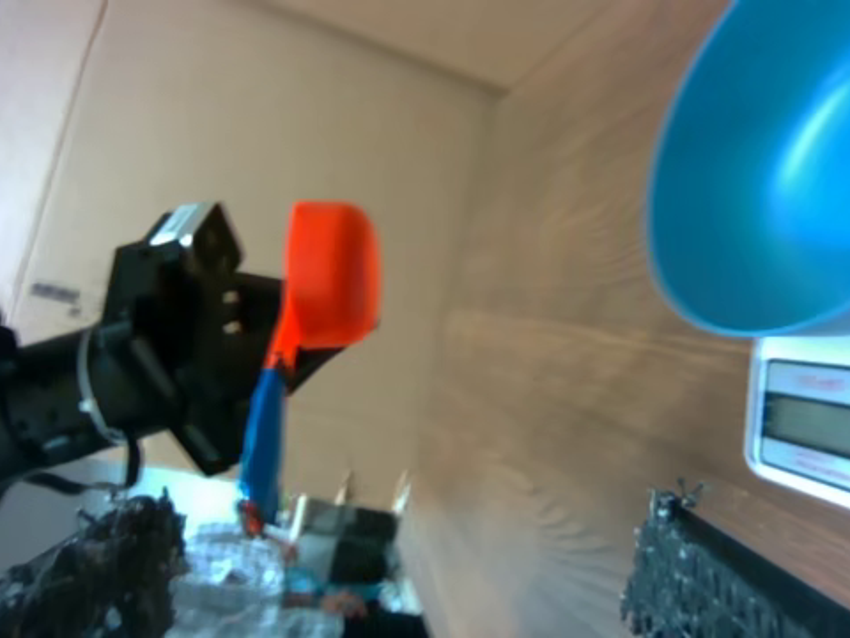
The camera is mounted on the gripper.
In the camera image, which side of the display is the hand on: right or left?
A: right B: left
B: left
If someone slid the display over to the blue bowl @ (x=819, y=211), would it travel up or down in the frame?
A: down B: up
B: up
Would moving right or moving left take the gripper away from the blue bowl @ (x=819, y=211)?
A: left B: right
A: left
Does 90 mm of forward motion overshoot the display, in terms of where the gripper's fingertips end up?
A: No B: Yes
A: No
